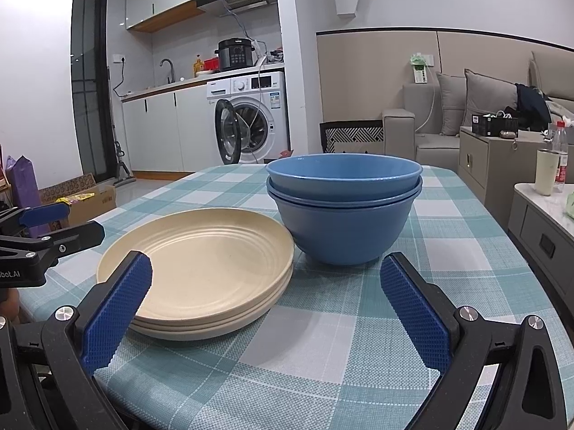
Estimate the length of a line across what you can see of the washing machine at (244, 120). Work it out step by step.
Physical size ≈ 55.0 cm
Edge pixels: (212, 124), (286, 115)
Size in the image = √((286 − 212)² + (124 − 115)²) = 75 px
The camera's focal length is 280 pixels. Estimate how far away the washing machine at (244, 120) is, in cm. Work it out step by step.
Depth = focal length × physical size ÷ size in the image = 280 × 55.0 ÷ 75 = 205.3 cm
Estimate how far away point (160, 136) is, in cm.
248.9
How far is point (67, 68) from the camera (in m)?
1.429
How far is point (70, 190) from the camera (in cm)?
149.0
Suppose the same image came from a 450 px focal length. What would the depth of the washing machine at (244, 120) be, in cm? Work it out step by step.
Depth = focal length × physical size ÷ size in the image = 450 × 55.0 ÷ 75 = 330.0 cm
